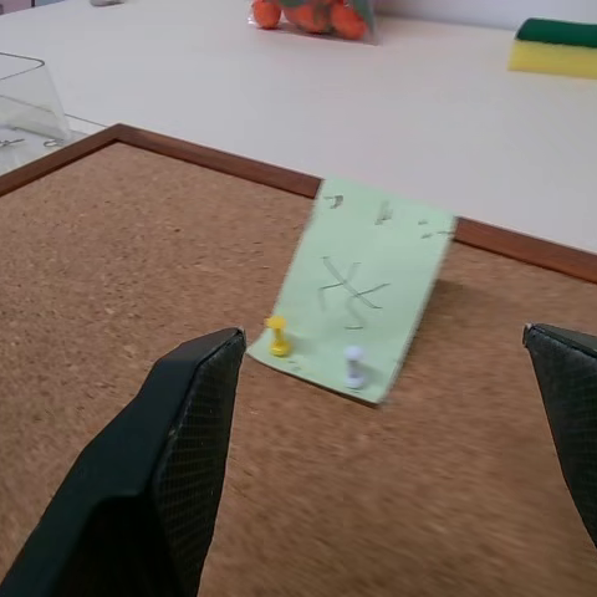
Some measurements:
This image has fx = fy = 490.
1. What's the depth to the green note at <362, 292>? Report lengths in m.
roughly 0.171 metres
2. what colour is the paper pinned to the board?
The paper is light green.
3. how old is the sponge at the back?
can't tell from a photo
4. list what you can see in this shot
I can see a framed cork board, a note with two pushpins, a sponge, a bag of round red-orange items, part of a clear container and the gripper fingers.
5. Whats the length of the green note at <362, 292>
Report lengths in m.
roughly 0.071 metres
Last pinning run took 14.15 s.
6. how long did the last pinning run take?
The last pinning run took 14.15 s.
